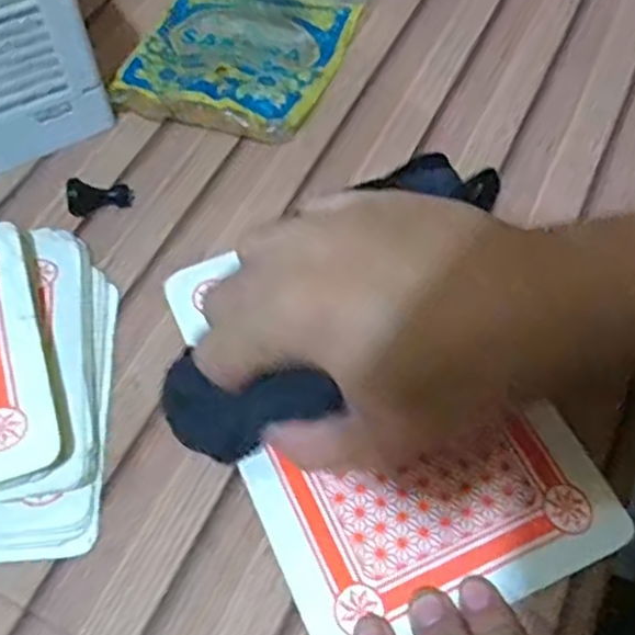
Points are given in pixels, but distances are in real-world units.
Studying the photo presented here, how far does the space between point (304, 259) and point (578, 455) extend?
0.438 feet

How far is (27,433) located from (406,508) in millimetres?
144

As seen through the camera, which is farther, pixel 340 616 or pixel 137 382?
pixel 137 382

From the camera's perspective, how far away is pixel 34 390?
1.004 feet

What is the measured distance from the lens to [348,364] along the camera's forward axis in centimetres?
25.3

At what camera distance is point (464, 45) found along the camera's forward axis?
44.7cm

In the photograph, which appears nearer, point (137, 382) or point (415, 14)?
point (137, 382)

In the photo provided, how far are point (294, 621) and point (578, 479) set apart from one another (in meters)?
0.118

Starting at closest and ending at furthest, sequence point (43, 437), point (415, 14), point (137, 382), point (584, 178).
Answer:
point (43, 437), point (137, 382), point (584, 178), point (415, 14)

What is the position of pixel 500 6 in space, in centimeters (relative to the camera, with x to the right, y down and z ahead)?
(10.8, -18.3, 46.4)

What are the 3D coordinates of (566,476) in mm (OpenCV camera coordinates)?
(94, 60, 302)

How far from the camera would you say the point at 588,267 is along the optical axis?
261mm

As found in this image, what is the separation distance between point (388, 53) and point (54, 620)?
0.326 m

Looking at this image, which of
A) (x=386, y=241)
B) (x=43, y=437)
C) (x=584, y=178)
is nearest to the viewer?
(x=386, y=241)

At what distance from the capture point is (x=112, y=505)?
0.303 m

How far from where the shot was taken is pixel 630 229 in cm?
27.1

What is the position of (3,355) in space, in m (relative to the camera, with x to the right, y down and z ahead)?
(-0.124, 0.015, 0.313)

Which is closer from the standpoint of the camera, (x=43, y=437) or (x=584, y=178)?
(x=43, y=437)

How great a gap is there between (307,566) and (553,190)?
0.693ft

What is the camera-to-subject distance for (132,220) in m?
0.381

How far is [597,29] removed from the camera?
446 millimetres

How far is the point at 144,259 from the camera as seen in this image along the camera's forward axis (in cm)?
36.7

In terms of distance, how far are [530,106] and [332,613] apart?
27.6 centimetres
